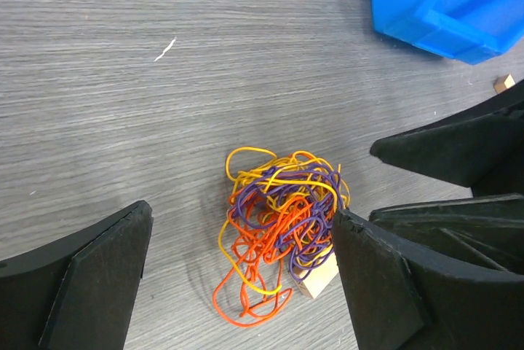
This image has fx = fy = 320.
Assuming grippers parked at each side edge of the image and the closer one picks things up, will the right gripper pick up the blue bin at pixel x=464, y=29?
Yes.
For the blue bin at pixel x=464, y=29 to come early in a sideways sweep across the picture, which side should the sweep start on, right or left?
Right.
